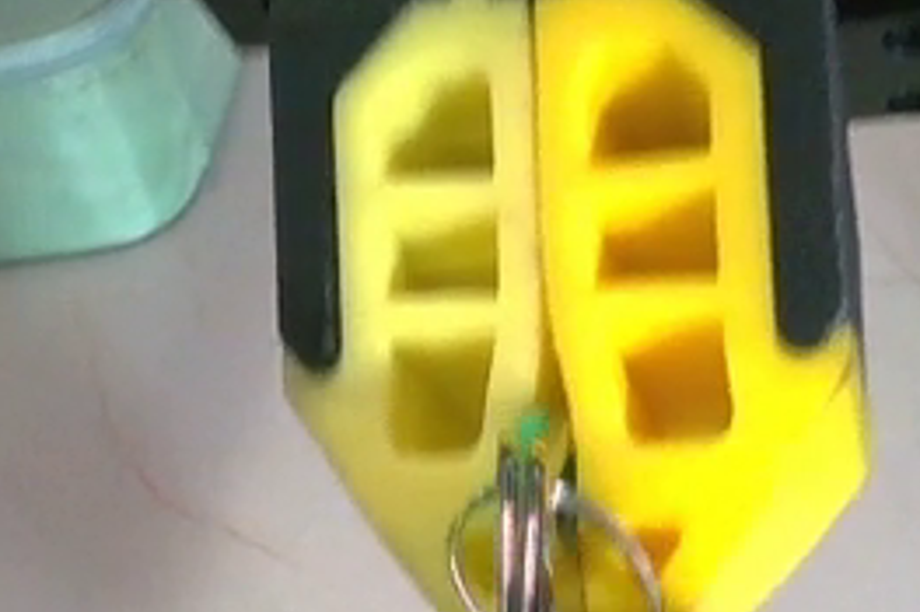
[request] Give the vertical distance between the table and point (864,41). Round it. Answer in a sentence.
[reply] Its height is 0.21 metres.
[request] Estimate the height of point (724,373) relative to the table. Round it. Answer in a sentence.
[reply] It's 0.21 metres up.
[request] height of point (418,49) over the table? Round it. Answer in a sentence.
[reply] Its height is 0.23 metres.
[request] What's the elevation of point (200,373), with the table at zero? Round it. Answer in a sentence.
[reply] It's 0.00 metres up.
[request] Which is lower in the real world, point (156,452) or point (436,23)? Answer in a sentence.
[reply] It's point (156,452).
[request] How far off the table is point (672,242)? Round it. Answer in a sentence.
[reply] It's 0.22 metres up.
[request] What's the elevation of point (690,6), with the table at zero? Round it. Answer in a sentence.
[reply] It's 0.23 metres up.
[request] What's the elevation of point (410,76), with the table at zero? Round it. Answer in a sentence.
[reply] Its height is 0.23 metres.
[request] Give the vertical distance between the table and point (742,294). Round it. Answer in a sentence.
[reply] It's 0.22 metres up.
